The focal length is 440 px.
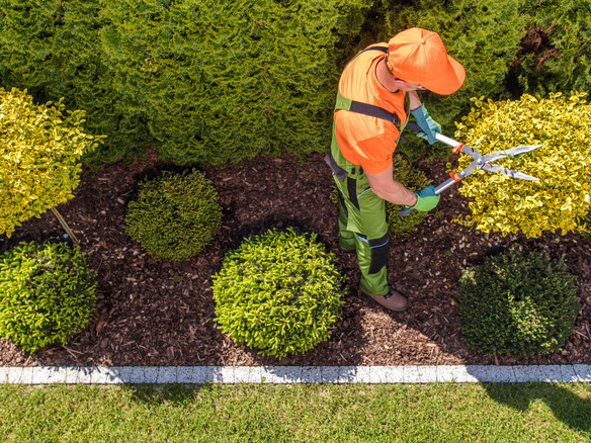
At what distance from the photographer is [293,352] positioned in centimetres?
490

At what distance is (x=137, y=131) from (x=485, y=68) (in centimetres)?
386

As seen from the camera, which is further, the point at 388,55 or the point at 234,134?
the point at 234,134

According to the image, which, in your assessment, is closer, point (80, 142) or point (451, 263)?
point (80, 142)

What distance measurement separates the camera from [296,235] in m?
5.18

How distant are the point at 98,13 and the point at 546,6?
4.42 metres

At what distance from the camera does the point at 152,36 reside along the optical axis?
161 inches

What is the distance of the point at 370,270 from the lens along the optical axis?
505 centimetres

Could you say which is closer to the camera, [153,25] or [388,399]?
[153,25]

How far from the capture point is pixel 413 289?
5595 millimetres

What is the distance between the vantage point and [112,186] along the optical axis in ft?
18.3

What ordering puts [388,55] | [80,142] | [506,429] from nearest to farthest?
[388,55], [80,142], [506,429]

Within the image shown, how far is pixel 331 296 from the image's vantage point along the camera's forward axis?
481cm

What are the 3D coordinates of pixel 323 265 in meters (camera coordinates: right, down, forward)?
(0.31, 0.49, 4.88)

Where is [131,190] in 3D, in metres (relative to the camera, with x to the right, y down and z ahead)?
(-2.12, -0.40, 5.58)

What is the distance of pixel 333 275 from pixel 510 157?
2148mm

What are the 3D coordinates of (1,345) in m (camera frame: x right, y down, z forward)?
(-3.59, 1.51, 5.22)

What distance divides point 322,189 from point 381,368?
7.67 ft

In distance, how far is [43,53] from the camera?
415 cm

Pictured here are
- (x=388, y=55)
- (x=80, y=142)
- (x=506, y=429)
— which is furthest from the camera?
(x=506, y=429)

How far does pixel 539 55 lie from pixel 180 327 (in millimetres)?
5135

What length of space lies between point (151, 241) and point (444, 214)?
3.71 m

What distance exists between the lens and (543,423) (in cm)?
508
